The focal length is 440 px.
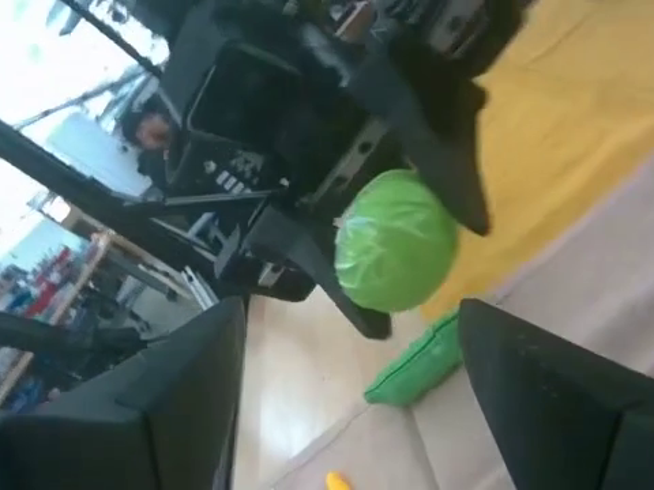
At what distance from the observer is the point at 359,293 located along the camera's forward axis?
15.1cm

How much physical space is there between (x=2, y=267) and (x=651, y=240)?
4731mm

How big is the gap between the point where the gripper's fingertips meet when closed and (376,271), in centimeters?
3.8

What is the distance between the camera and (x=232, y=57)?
0.578 feet

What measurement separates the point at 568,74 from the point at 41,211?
14.828 ft

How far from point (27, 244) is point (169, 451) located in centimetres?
471.4

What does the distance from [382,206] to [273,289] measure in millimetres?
115

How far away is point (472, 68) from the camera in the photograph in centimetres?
19.8

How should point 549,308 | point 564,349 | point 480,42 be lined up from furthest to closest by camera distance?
point 549,308, point 480,42, point 564,349

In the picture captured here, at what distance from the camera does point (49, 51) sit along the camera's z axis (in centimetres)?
340.2

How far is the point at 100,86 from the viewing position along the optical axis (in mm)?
3536

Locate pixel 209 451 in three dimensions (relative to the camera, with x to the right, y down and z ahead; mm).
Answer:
(-21, 37, 79)

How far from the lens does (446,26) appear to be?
179mm

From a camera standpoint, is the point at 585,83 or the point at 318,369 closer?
the point at 585,83

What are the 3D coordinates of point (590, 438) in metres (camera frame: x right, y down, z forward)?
(0.038, 0.028, 0.065)

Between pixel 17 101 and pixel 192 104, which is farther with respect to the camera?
pixel 17 101

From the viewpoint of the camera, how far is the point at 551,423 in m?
0.07

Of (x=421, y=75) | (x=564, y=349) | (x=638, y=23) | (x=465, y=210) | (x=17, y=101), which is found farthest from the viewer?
(x=17, y=101)

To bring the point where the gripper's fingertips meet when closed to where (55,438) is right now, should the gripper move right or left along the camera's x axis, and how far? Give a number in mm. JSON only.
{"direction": "left", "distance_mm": 34}

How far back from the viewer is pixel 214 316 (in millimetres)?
89

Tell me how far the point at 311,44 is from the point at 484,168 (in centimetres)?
27.1

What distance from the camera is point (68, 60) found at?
344.7 cm

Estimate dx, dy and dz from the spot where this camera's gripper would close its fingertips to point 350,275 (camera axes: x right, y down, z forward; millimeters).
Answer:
(-1, -8, 41)

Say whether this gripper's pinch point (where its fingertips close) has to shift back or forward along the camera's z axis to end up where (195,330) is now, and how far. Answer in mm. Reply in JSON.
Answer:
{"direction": "back", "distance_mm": 28}

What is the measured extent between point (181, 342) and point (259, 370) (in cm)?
48.3

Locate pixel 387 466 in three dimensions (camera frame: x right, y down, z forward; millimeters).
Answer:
(40, 148, 297)

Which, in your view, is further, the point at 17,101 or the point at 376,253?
the point at 17,101
